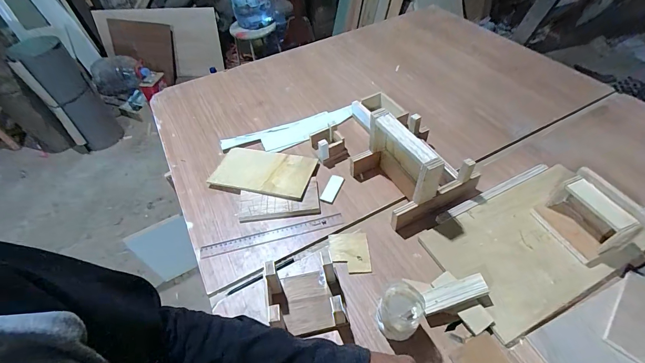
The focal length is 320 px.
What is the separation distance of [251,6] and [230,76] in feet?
3.64

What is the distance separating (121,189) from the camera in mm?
1913

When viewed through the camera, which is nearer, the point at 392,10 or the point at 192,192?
the point at 192,192

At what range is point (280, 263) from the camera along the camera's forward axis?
2.068 feet

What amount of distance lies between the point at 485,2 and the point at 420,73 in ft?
6.15

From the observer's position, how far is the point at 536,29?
2.26 meters

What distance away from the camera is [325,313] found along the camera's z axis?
54.9 cm

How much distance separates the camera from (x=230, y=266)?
2.066 feet

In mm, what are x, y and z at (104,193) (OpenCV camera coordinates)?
(-1344, 76, 1956)

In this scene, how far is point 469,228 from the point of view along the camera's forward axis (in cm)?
63.9

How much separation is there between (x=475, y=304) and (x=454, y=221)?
0.18 metres

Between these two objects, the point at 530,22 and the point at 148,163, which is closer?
the point at 148,163

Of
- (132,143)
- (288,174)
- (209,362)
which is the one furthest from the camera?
(132,143)

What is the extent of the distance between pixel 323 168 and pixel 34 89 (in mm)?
1967

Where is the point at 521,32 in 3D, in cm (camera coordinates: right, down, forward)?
(144.3, -108.1, 229.9)

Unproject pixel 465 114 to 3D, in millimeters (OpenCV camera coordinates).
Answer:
(379, -177, 839)

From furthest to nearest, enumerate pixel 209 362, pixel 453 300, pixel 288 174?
1. pixel 288 174
2. pixel 453 300
3. pixel 209 362

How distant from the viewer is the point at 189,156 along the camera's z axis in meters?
0.86

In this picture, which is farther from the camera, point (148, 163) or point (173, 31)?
point (173, 31)

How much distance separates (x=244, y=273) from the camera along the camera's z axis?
0.62 metres

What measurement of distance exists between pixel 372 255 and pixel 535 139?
50.8 cm

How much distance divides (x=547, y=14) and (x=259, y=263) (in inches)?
102.01

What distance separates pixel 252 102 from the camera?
1006mm
